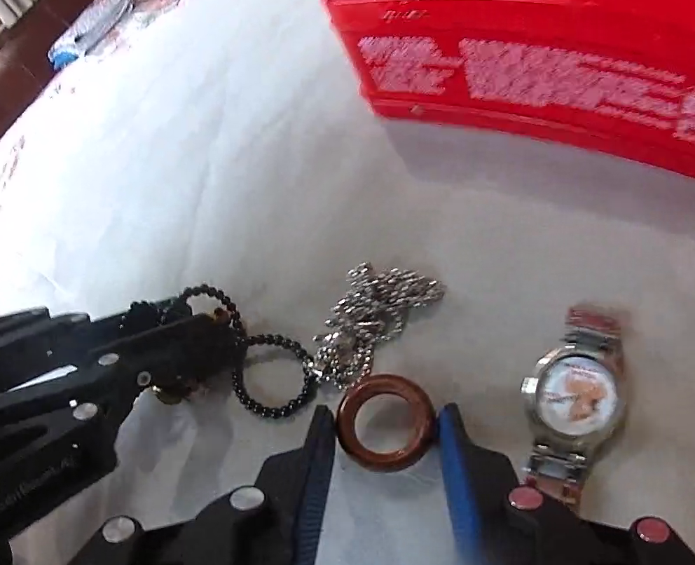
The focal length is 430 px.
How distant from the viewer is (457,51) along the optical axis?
141 millimetres

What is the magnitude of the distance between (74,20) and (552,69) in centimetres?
259.4

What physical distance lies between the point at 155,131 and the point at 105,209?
6.9cm

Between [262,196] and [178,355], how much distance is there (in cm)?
9.2

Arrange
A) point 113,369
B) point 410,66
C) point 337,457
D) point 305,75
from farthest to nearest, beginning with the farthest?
point 305,75, point 410,66, point 337,457, point 113,369

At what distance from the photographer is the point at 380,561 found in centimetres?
11.2

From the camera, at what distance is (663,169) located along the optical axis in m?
0.134

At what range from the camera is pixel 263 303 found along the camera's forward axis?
0.172m

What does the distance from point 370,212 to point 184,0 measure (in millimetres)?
2077

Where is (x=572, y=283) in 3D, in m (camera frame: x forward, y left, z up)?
(0.130, -0.075, 0.001)

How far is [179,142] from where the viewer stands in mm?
261

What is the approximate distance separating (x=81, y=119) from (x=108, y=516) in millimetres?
427

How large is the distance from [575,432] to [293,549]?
8.4cm

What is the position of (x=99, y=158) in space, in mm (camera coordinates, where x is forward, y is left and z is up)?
(313, 213, 108)

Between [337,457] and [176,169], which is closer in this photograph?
[337,457]

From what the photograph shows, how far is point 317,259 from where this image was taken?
0.564 ft

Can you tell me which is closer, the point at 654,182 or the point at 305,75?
the point at 654,182

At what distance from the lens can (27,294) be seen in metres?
0.270

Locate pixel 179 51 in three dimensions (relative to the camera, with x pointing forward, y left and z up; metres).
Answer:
(0.357, 0.169, 0.228)

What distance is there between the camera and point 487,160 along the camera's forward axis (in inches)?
6.50

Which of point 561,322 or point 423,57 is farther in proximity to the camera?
point 423,57

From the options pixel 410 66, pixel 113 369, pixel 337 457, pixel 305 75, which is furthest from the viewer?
pixel 305 75

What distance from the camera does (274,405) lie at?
5.88 inches
